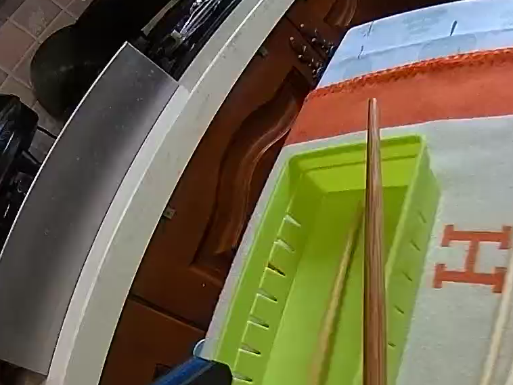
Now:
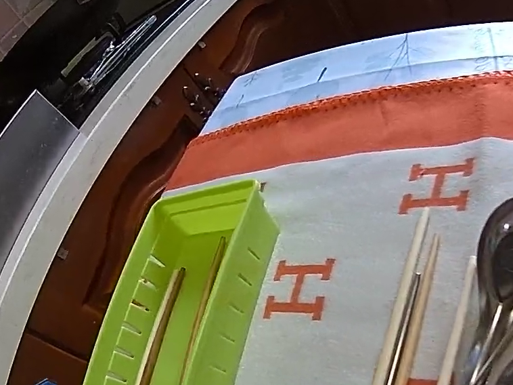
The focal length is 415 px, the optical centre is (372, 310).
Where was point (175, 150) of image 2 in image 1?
[285, 104]
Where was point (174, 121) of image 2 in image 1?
[282, 73]
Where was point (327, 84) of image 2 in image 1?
[463, 38]
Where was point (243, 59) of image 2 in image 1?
[346, 12]
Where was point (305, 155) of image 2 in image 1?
[456, 112]
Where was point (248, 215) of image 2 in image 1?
[419, 172]
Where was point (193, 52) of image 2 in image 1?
[297, 3]
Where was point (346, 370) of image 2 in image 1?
out of view
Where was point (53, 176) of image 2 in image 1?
[153, 131]
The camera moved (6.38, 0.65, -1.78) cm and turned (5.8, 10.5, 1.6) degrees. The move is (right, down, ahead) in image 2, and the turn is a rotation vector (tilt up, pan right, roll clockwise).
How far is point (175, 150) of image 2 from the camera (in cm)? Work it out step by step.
Same point in image 1: (285, 104)
Lens distortion: too large to triangulate
Depth by eye ≈ 50.2 cm
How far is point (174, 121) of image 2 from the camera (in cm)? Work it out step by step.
Same point in image 1: (282, 73)
Lens distortion: too large to triangulate
Depth by eye ≈ 48.6 cm
